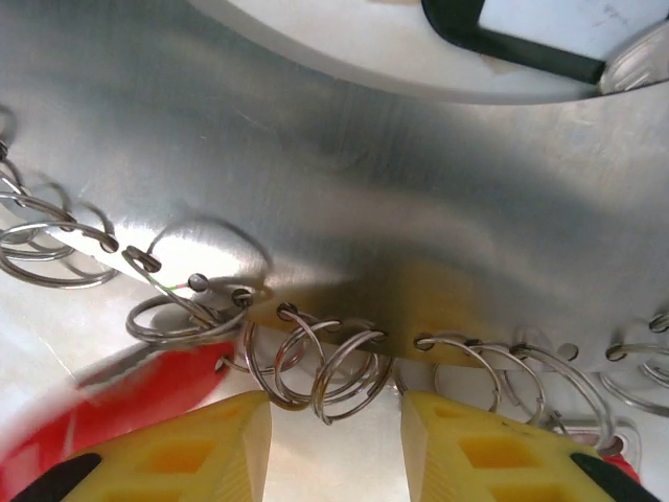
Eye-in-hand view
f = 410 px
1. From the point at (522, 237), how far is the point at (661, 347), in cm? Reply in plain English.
Measured point to point, the point at (522, 237) and the point at (661, 347) are 4.0 centimetres apart.
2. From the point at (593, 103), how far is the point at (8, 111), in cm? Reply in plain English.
Measured point to point, the point at (593, 103) and the point at (8, 111) are 11.4 centimetres apart.
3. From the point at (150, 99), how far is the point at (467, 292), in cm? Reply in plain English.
Measured point to point, the point at (150, 99) and the point at (467, 292) are 7.5 centimetres apart.
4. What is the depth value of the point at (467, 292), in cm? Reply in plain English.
The point at (467, 292) has a depth from the camera of 8.7 centimetres.
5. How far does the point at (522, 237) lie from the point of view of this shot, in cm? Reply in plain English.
The point at (522, 237) lies at roughly 8.3 centimetres from the camera.
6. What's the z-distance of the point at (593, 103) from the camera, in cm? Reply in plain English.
The point at (593, 103) appears at a camera distance of 7.4 centimetres.
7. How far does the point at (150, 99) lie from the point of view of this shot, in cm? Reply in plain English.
Seen from the camera, the point at (150, 99) lies at a depth of 8.0 centimetres.
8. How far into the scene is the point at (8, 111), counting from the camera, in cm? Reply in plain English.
Relative to the camera, the point at (8, 111) sits at a depth of 8.3 centimetres.
